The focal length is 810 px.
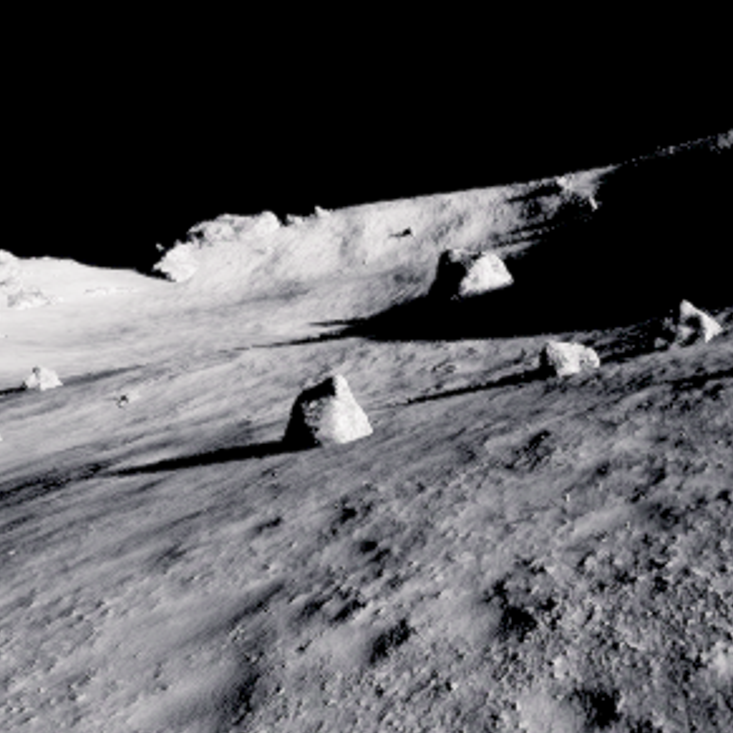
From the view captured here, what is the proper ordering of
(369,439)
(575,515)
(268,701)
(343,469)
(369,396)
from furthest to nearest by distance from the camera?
1. (369,396)
2. (369,439)
3. (343,469)
4. (575,515)
5. (268,701)

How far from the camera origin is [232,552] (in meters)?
9.90

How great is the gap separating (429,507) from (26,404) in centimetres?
3361

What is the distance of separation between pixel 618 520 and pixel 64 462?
17781 millimetres

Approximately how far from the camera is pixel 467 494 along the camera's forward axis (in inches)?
390

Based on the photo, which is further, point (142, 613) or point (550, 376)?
point (550, 376)

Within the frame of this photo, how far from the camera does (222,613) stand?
8215 mm

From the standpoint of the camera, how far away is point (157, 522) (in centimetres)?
1235

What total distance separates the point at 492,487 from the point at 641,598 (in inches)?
149

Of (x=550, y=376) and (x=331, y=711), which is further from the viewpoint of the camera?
(x=550, y=376)

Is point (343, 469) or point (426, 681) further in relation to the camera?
point (343, 469)

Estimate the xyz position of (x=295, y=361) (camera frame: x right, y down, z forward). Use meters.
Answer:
(-3.01, -0.40, 38.52)

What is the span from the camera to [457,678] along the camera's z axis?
5889 millimetres

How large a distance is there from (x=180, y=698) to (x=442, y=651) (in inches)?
80.8

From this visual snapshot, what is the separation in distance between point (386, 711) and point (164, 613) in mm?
3501

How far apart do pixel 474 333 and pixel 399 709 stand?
1258 inches

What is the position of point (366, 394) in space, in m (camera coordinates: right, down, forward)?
(0.18, 0.81, 27.10)

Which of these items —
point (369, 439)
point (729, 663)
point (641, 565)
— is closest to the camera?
point (729, 663)

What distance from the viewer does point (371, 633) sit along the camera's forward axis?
22.8ft

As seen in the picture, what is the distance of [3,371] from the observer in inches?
3099

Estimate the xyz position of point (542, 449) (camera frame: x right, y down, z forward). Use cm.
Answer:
(250, 112, 1113)

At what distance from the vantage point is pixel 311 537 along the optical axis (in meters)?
9.78

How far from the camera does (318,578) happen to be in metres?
8.48
